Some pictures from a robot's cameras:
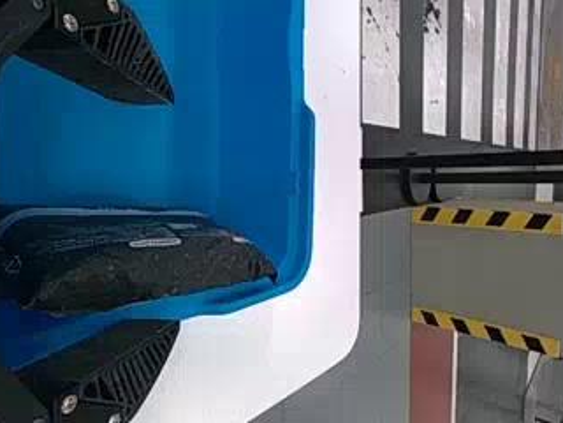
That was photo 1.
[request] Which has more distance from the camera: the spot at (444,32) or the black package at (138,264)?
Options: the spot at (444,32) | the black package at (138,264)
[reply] the spot at (444,32)
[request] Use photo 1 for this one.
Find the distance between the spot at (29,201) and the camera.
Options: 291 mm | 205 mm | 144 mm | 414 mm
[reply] 205 mm
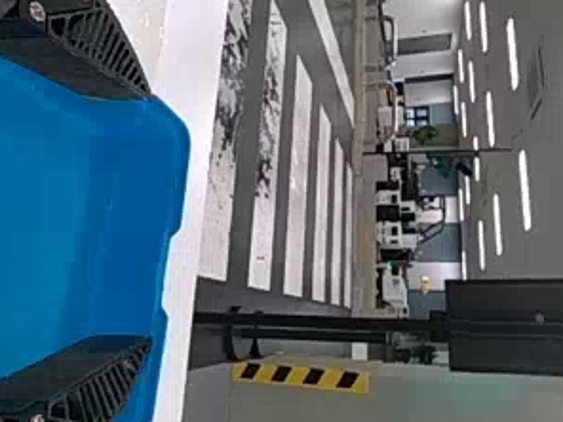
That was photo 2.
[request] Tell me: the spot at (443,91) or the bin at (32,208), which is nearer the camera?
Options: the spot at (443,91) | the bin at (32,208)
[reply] the bin at (32,208)
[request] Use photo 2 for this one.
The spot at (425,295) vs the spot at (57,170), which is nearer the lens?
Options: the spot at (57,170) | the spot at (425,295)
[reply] the spot at (57,170)
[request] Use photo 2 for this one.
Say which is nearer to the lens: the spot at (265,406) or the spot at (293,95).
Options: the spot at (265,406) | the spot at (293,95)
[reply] the spot at (265,406)
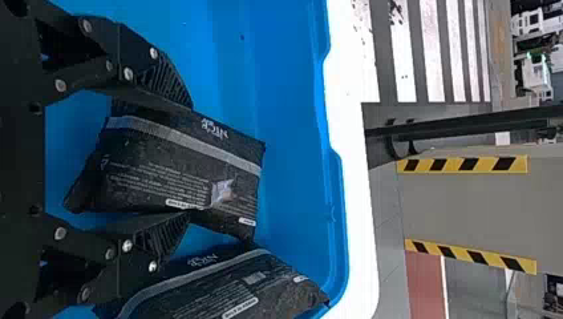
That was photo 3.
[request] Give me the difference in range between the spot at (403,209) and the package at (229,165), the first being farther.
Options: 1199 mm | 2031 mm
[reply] 2031 mm
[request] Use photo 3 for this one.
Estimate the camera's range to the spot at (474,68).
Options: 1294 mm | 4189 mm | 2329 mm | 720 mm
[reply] 4189 mm
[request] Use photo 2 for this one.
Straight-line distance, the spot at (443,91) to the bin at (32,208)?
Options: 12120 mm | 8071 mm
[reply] 8071 mm
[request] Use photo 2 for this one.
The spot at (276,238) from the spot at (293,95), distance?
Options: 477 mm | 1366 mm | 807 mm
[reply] 1366 mm
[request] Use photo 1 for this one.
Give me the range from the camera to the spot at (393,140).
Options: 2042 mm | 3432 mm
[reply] 2042 mm
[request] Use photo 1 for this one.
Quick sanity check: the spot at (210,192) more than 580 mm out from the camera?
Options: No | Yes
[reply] No
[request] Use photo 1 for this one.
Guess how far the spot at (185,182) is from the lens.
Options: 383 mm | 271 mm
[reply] 271 mm
